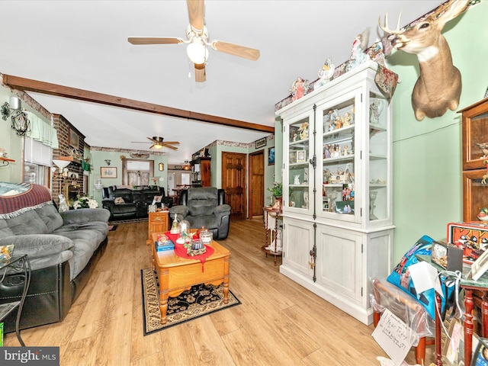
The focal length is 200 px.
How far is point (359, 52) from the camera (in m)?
1.748
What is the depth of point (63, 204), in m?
3.307
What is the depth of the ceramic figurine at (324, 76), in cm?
201.4
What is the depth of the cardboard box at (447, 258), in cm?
97.3
